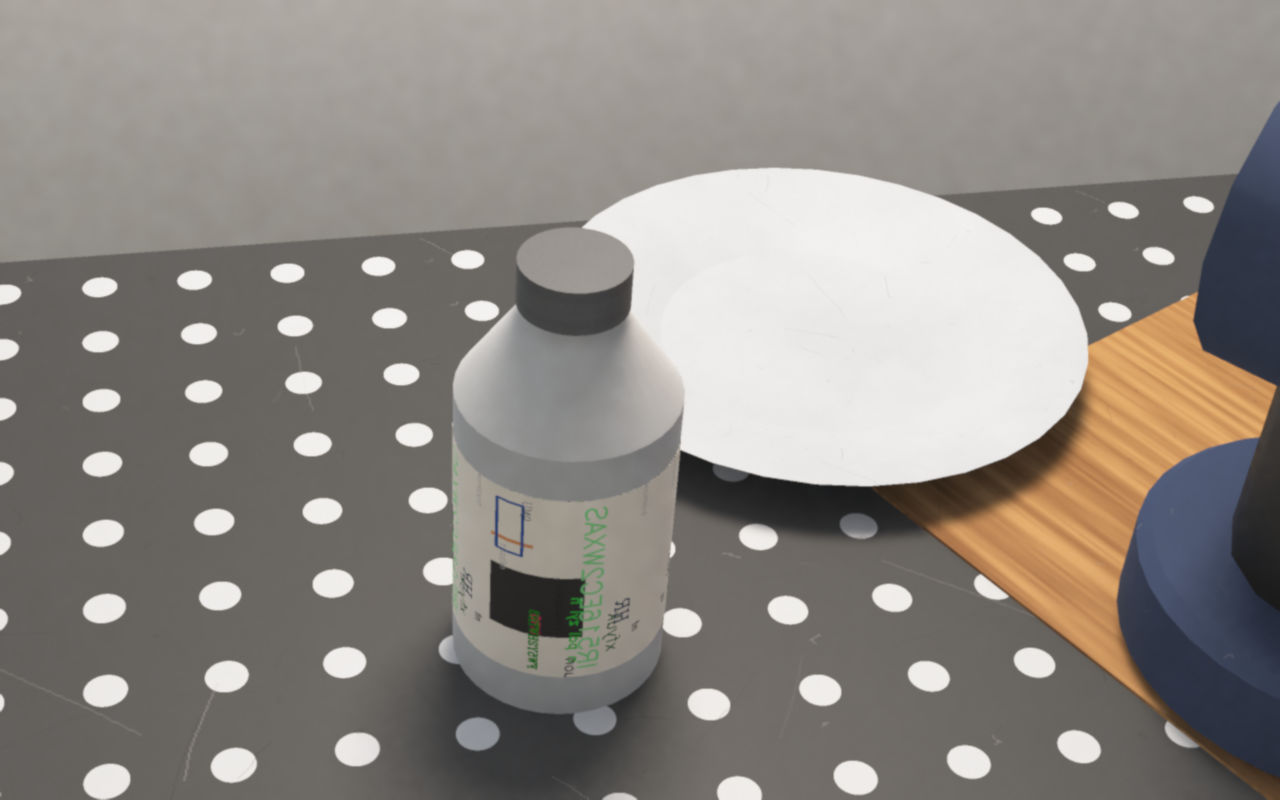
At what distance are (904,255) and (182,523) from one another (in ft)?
0.953

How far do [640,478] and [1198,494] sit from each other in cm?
18.9

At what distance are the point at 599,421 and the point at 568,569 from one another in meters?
0.046

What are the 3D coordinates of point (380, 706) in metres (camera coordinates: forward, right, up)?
(0.545, -0.074, -0.087)

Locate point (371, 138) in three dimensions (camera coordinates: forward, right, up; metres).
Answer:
(1.039, -0.145, 0.141)

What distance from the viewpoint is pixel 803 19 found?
3.455ft

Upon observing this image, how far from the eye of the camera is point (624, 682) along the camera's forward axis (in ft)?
1.800

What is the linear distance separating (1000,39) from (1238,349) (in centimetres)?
61.1

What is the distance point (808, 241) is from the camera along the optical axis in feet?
2.412

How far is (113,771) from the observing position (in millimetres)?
520

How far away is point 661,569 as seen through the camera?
536 millimetres

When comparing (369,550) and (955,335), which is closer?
(369,550)

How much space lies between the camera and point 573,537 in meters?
0.505

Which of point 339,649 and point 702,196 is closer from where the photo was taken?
point 339,649

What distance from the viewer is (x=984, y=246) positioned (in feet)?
2.380

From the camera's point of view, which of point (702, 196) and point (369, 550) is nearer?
point (369, 550)

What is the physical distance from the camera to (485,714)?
21.44 inches

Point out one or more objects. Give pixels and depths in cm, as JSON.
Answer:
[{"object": "bottle", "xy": [564, 484], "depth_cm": 49.4}]
